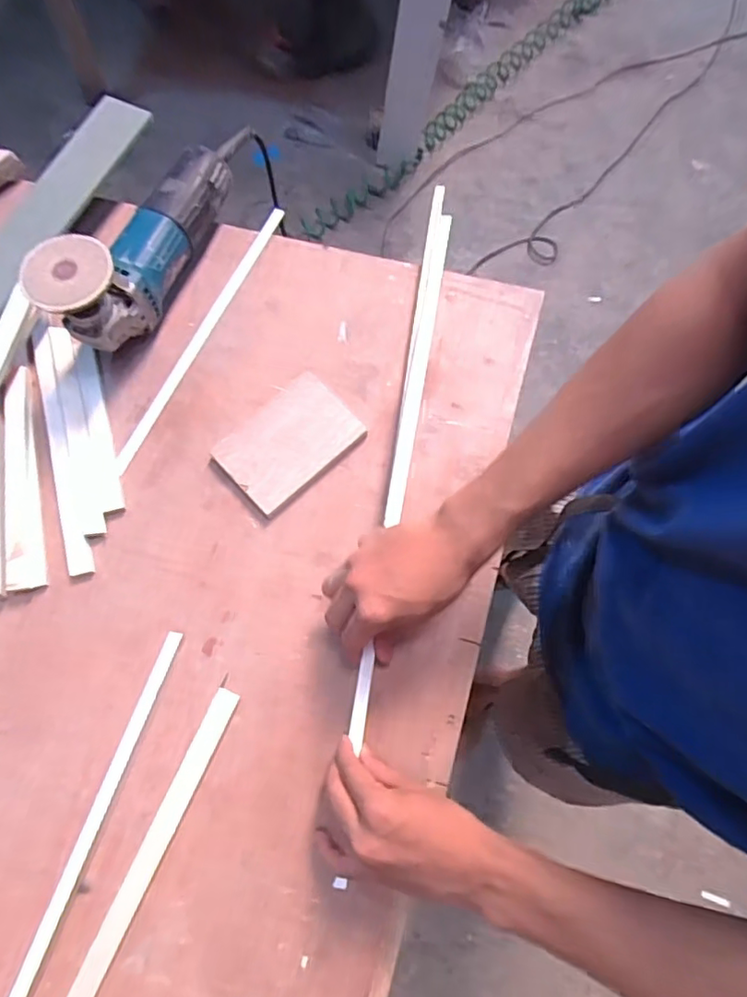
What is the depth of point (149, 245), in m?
0.53
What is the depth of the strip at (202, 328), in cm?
59.5
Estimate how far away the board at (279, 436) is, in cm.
56.1
